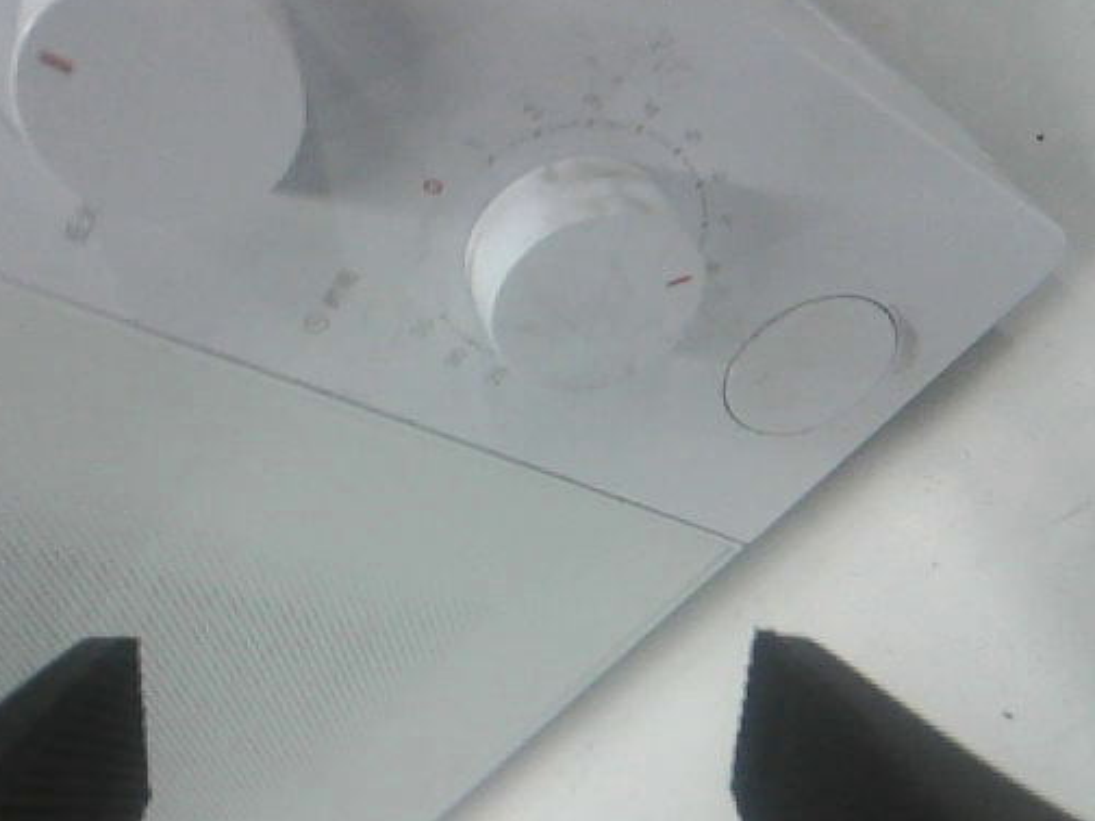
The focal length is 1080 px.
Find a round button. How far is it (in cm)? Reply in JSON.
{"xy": [811, 365], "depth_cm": 21.5}
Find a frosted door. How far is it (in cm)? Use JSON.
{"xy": [70, 544], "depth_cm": 21.6}
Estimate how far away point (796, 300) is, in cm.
20.3
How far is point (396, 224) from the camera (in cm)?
17.7
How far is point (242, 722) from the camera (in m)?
0.27
